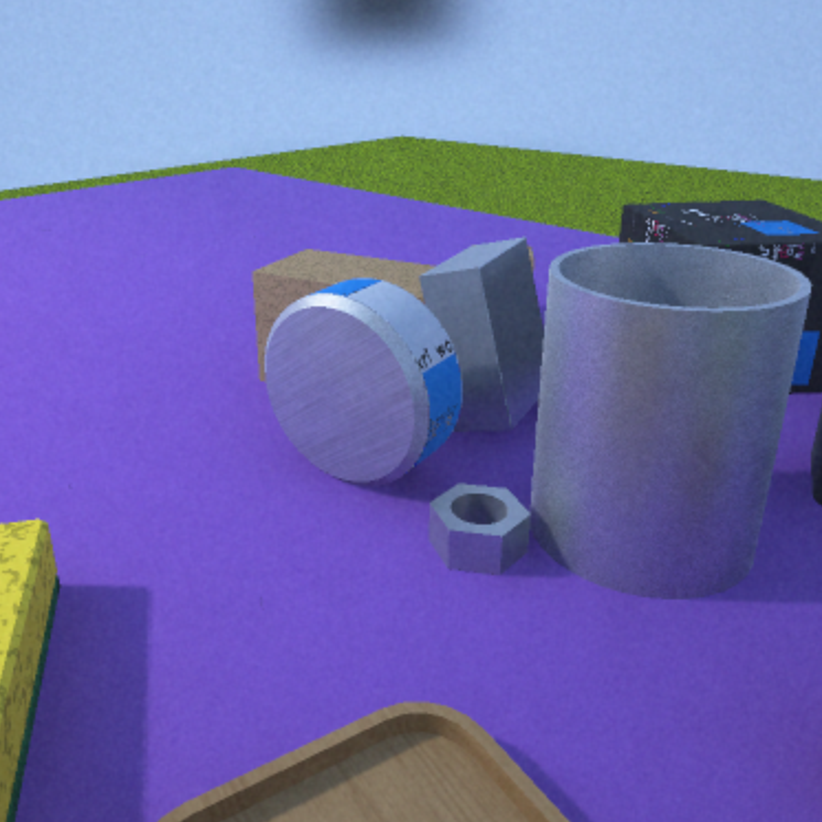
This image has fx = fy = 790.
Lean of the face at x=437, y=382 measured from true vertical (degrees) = 16
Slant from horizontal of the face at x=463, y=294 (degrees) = 90
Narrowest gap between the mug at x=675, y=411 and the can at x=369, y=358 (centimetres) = 3.3
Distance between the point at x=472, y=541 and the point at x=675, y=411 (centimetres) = 8.3
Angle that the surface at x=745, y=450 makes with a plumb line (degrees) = 0
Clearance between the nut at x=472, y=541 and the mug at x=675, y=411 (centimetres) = 0.6
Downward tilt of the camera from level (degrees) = 26
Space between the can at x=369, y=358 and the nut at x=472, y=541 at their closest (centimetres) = 1.8
